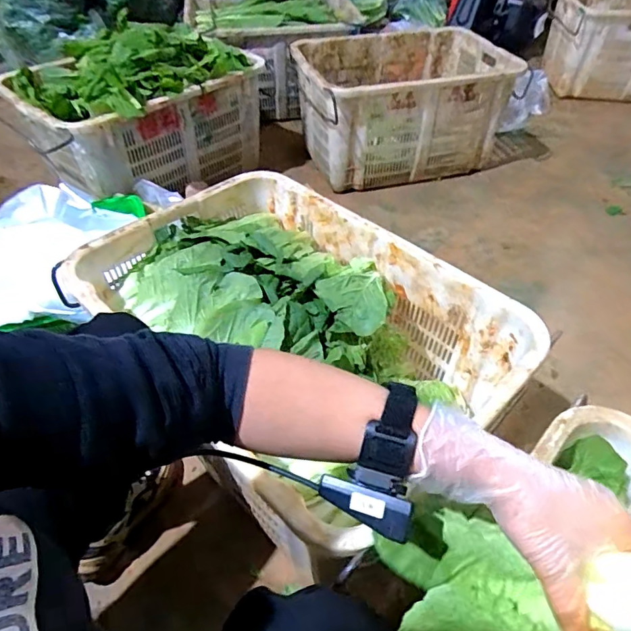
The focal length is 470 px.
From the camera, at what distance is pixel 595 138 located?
1.942m

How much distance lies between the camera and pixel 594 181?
1.723 m

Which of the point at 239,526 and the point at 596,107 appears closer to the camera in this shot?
the point at 239,526

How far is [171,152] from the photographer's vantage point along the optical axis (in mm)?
1415

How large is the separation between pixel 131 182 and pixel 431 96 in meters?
0.920

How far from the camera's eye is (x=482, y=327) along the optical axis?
78.4 centimetres

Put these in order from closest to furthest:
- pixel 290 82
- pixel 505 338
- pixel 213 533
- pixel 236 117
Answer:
1. pixel 505 338
2. pixel 213 533
3. pixel 236 117
4. pixel 290 82

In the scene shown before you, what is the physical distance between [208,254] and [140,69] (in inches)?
31.55

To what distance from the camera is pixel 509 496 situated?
0.995ft

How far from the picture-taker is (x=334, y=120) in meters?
1.443

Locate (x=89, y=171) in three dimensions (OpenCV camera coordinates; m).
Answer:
(-0.611, -0.389, 1.285)

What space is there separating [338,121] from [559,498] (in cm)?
135.4

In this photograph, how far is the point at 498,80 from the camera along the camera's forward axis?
149.7 centimetres

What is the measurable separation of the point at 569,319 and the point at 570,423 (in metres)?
0.746

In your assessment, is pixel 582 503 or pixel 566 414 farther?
pixel 566 414

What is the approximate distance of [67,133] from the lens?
1.150m

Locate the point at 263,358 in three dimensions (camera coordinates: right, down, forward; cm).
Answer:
(-3.7, 3.1, 34.0)

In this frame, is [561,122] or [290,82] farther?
[561,122]

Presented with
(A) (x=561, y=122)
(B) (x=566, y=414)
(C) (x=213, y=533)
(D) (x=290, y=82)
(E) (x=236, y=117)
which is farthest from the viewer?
(A) (x=561, y=122)

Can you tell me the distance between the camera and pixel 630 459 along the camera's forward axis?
579mm

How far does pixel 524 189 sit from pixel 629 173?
38.6 cm

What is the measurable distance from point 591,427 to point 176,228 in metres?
0.755

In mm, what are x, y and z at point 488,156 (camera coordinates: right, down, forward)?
(624, -575, 1720)
